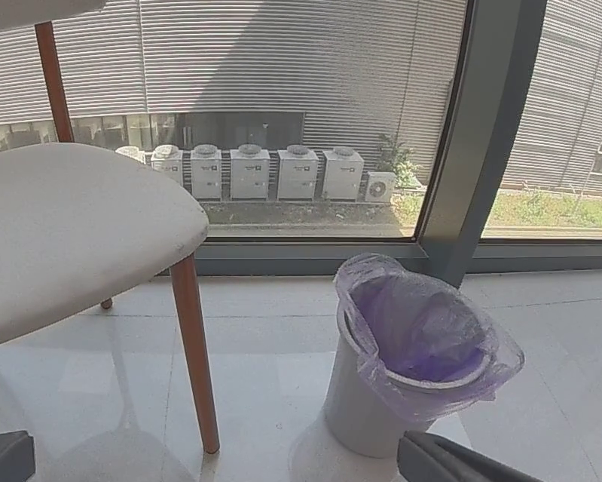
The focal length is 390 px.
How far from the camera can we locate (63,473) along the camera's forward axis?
17.48 inches

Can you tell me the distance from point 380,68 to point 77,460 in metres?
0.909

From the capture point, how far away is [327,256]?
3.006ft

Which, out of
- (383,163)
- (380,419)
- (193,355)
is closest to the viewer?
(193,355)

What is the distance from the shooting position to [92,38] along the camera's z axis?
2.114 feet

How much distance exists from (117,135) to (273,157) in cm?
34.4

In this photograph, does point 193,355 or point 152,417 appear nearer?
point 193,355

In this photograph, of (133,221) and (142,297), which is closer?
(133,221)

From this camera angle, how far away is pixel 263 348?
2.383 feet

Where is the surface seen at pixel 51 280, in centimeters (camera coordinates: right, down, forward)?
(-15.0, 2.4, 20.5)

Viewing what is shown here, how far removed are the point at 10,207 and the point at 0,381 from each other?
1.614 feet

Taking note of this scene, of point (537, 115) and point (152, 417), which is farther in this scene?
point (537, 115)

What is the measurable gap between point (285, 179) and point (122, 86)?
16.21 inches

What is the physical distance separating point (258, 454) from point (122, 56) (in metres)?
0.762

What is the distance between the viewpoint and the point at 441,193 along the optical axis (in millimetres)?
932

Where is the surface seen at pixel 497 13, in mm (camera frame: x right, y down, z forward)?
(394, -425, 677)

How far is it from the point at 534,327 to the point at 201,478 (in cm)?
79.9

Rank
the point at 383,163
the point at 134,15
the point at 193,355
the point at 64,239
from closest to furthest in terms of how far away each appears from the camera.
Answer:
the point at 64,239 < the point at 193,355 < the point at 134,15 < the point at 383,163

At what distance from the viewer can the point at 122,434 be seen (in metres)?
0.523

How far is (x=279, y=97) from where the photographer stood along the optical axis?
2.605 feet

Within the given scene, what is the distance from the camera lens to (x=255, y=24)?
70.3 centimetres

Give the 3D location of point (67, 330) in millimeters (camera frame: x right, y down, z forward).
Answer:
(-454, 179, 668)

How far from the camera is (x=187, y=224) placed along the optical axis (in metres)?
0.285
